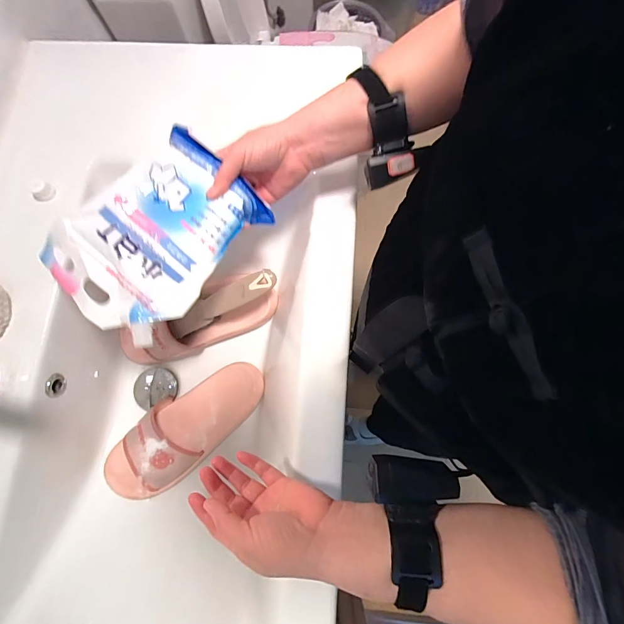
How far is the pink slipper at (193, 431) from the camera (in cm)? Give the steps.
Edges: (113, 492), (254, 366)
Real size across the line of sight ≈ 27.3 cm
Size in pixels = √((254 − 113)² + (492 − 366)²) = 189 px
Focal length ≈ 350 px
Distance from the camera = focal length × real size / size in pixels = 350 × 27.3 / 189 = 50.6 cm
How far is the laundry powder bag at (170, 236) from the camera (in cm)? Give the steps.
Edges: (83, 315), (241, 178)
Real size across the line of sight ≈ 22.7 cm
Size in pixels = √((241 − 83)² + (315 − 178)²) = 209 px
Distance from the camera = focal length × real size / size in pixels = 350 × 22.7 / 209 = 38.0 cm
